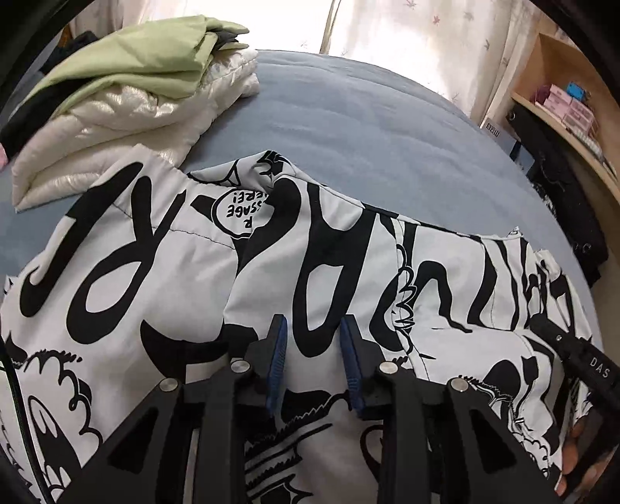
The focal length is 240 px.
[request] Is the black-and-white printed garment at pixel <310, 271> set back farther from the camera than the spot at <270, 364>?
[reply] Yes
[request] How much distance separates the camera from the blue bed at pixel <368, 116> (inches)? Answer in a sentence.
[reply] The blue bed at pixel <368, 116> appears at a camera distance of 12 in.
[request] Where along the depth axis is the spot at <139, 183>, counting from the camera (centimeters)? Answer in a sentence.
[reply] Relative to the camera, the spot at <139, 183> sits at a depth of 12 cm.
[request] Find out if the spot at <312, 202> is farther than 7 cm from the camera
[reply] Yes
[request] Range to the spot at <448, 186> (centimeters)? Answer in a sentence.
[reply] The distance from the camera to the spot at <448, 186> is 25 cm.
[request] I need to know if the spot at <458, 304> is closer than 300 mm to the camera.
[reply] Yes
